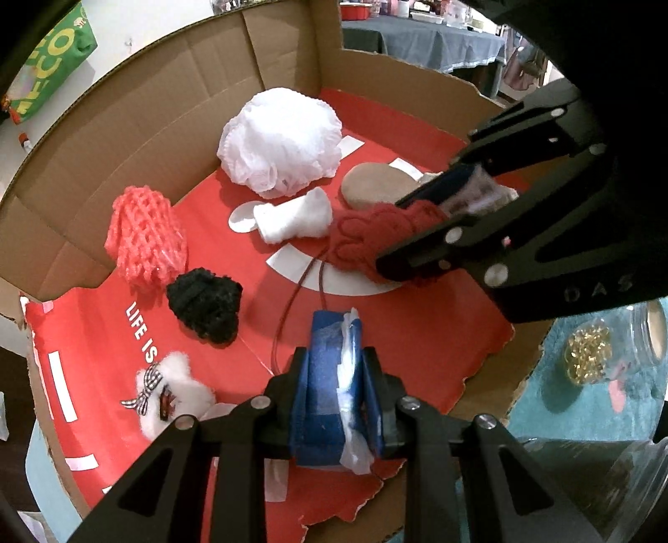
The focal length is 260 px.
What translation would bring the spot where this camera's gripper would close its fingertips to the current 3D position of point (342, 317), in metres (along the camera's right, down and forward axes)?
(0.004, -0.022, -0.008)

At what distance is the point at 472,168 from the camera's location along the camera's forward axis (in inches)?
3.92

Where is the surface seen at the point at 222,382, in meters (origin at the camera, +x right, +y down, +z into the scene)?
(-0.063, 0.052, 0.128)

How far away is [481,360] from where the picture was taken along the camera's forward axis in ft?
0.384

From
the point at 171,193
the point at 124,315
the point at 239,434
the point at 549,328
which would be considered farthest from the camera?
the point at 171,193

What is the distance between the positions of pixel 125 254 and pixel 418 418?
16.8 cm

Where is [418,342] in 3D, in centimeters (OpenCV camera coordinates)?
(4.5, 2.8, 13.0)

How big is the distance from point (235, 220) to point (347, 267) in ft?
0.306

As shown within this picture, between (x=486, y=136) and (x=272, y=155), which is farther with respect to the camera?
(x=272, y=155)

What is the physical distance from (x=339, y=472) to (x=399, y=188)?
176 mm

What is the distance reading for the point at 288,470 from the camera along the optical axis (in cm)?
10.1

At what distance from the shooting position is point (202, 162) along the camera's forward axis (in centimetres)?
18.3

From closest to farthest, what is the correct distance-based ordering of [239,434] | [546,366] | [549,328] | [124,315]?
[239,434] → [549,328] → [546,366] → [124,315]

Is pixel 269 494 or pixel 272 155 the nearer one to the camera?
pixel 269 494

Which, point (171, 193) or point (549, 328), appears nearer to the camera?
point (549, 328)

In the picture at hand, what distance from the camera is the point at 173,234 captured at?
0.466 feet

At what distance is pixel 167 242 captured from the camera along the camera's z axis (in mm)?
134

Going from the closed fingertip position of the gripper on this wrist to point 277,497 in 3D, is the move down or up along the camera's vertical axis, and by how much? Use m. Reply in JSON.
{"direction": "down", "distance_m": 0.063}

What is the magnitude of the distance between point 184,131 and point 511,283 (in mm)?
226

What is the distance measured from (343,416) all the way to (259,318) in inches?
2.93

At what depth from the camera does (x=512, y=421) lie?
11.0 centimetres

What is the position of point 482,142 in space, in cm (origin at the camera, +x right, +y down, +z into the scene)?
(7.1, -7.1, 9.3)

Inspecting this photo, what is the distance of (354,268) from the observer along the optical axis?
142mm

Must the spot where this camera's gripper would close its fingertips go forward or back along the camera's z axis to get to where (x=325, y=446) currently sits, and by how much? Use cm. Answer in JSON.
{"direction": "back", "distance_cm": 4.2}

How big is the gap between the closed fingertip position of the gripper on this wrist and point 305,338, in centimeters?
1.8

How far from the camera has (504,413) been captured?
7.7 centimetres

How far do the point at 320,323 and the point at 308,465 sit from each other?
0.220 feet
